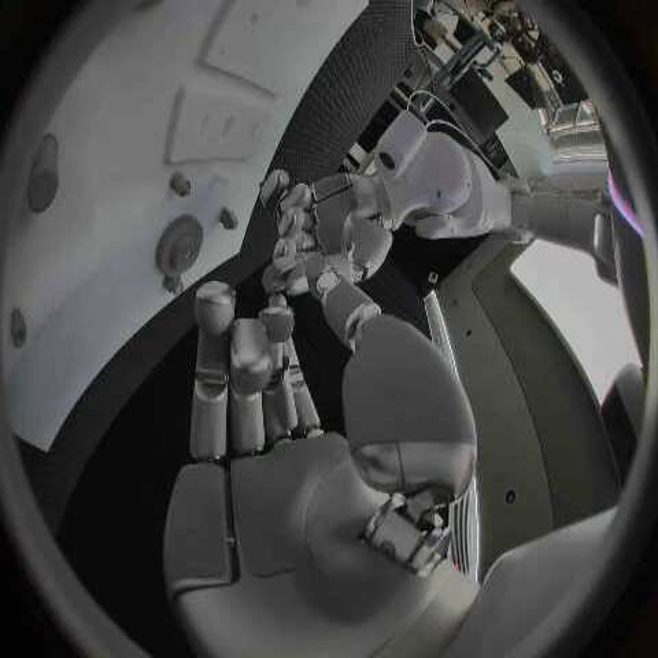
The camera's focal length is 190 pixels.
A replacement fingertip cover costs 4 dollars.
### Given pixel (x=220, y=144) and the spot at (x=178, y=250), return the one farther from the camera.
spot at (x=178, y=250)

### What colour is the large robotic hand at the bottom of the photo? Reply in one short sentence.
The large robotic hand is grey.

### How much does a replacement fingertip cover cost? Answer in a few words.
4 dollars

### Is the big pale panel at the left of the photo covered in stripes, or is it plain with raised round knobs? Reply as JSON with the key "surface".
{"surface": "plain with raised round knobs"}

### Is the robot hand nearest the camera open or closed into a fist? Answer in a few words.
It is open.

